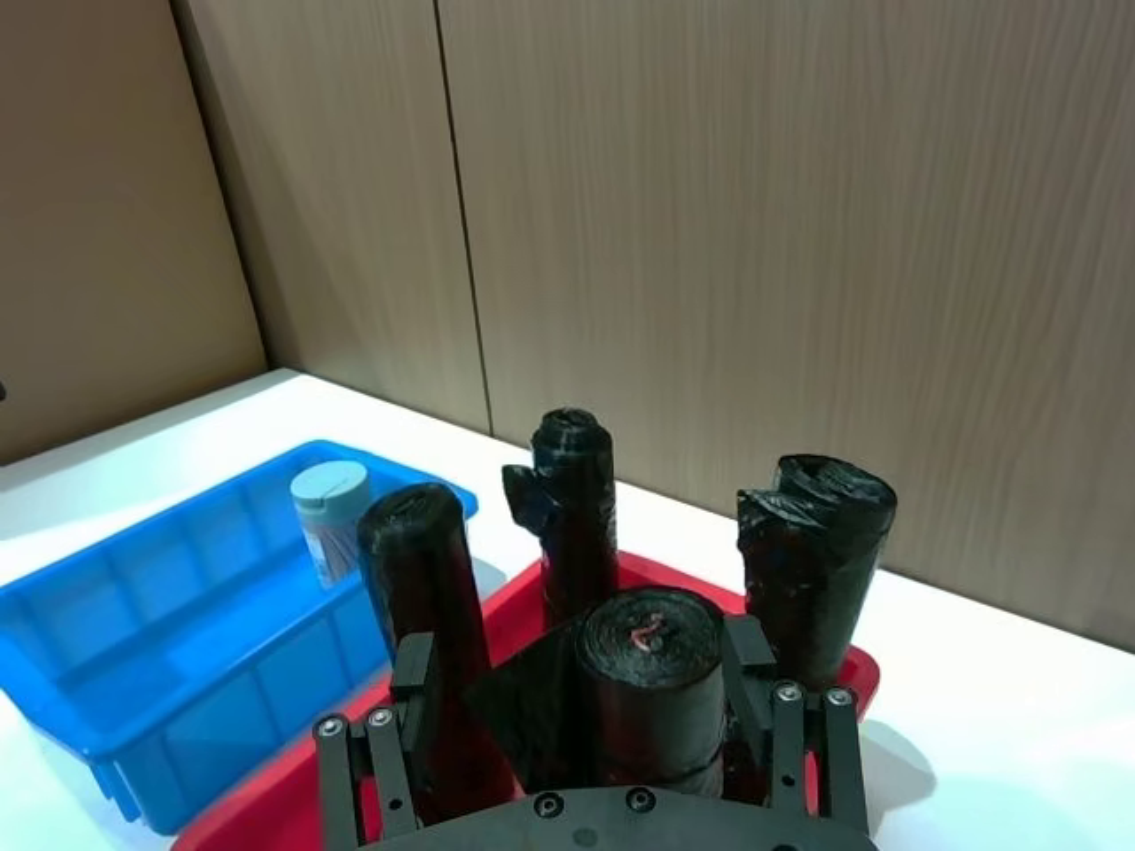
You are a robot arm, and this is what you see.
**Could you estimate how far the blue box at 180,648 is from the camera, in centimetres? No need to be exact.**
44 centimetres

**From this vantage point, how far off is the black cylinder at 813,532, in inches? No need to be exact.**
10 inches

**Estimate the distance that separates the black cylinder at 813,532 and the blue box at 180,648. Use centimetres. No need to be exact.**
40 centimetres

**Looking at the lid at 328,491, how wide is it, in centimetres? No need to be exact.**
5 centimetres

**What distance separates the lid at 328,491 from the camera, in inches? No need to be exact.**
17 inches

